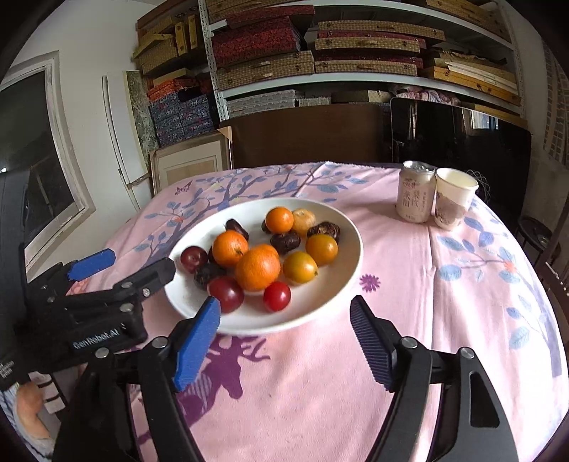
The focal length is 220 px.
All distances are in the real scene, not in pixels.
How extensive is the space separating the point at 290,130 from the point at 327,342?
1085mm

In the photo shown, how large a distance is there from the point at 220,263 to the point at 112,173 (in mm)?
1356

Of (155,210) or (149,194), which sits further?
(149,194)

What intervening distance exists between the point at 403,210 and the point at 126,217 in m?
1.51

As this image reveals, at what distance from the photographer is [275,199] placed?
36.9 cm

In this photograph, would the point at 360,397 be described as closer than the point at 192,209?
Yes

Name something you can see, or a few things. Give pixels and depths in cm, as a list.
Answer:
- drink can (416,195): 28.6 cm

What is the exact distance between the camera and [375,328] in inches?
3.20

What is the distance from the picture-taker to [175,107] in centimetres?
112.8

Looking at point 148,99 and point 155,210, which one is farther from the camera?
point 148,99

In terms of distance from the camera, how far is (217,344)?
0.20 m

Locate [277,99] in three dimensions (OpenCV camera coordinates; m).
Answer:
(-0.044, -0.770, 1.000)

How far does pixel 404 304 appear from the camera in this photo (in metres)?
0.21

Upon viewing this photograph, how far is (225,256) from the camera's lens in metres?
0.24

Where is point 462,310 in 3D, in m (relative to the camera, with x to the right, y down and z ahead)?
(0.193, 0.074, 0.173)

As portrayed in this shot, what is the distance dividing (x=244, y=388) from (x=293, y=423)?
55 mm

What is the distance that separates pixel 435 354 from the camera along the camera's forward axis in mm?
64

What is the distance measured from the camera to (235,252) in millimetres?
244
